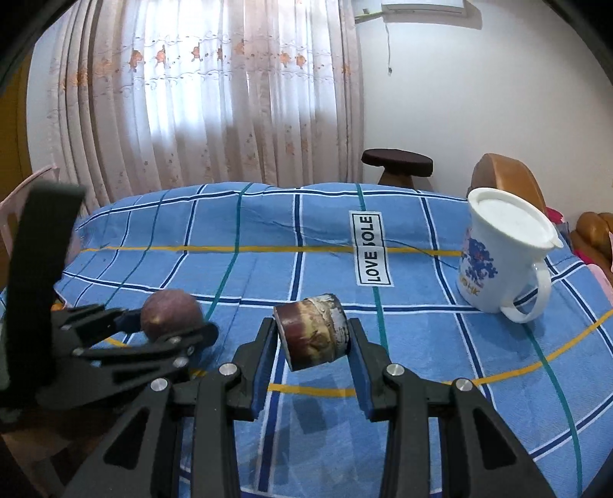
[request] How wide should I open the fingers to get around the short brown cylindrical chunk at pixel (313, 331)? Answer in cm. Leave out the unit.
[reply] 3.1
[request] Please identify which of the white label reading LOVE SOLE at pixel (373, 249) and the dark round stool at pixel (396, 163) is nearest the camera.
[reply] white label reading LOVE SOLE
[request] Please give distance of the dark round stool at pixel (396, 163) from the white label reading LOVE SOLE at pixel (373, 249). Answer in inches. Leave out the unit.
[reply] 65.7
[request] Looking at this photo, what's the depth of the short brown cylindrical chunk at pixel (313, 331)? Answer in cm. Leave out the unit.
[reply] 9.9
